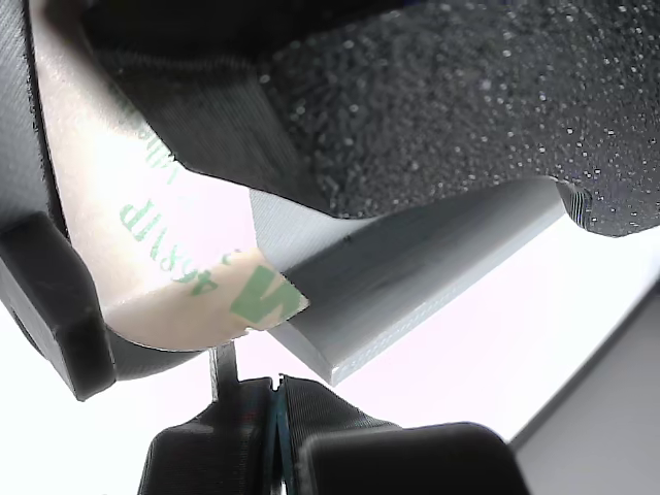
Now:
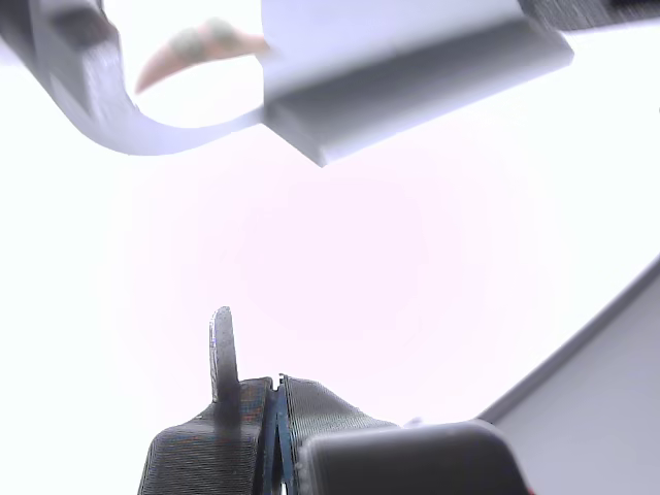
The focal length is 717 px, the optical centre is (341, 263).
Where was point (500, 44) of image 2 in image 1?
[521, 211]
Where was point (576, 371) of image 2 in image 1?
[539, 445]
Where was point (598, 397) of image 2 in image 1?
[563, 469]
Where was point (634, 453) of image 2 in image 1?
out of view
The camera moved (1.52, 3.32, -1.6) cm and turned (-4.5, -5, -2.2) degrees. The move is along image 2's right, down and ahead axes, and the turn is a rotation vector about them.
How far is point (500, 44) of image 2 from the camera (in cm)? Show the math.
Same point in image 1: (521, 211)
Lens distortion: too large to triangulate
Depth by eye ≈ 16.9 cm
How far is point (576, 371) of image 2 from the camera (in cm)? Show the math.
Same point in image 1: (539, 445)
Lens distortion: too large to triangulate
Depth by eye ≈ 75.4 cm
